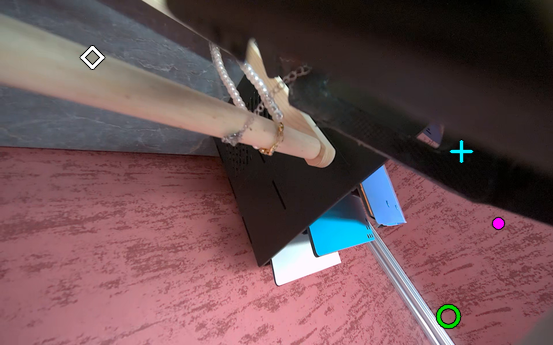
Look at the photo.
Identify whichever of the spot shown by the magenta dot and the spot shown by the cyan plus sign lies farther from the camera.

the spot shown by the magenta dot

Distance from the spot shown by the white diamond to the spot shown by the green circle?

71.7 centimetres

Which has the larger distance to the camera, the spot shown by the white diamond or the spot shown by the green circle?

the spot shown by the green circle

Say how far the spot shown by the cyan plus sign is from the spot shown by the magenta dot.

53.6 centimetres

